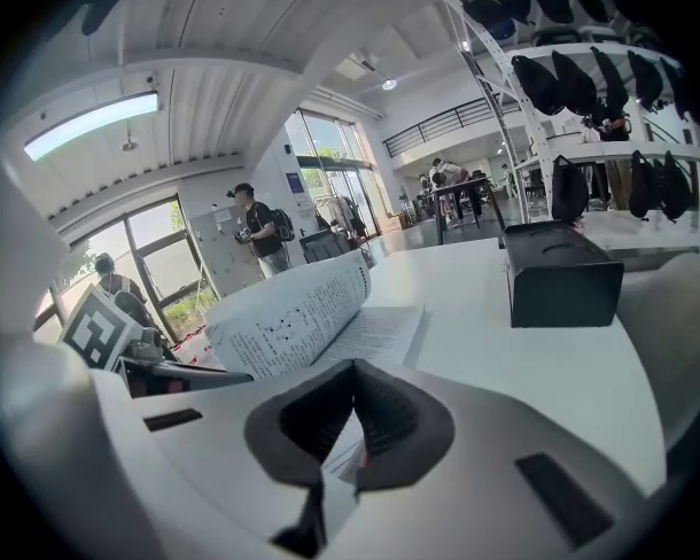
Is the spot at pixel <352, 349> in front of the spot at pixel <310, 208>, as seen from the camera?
yes

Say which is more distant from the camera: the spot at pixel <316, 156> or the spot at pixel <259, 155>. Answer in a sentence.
Comparing the spot at pixel <316, 156> with the spot at pixel <259, 155>, the object at greater depth is the spot at pixel <316, 156>.

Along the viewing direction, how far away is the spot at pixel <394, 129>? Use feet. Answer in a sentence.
The spot at pixel <394, 129> appears at a camera distance of 16.2ft.

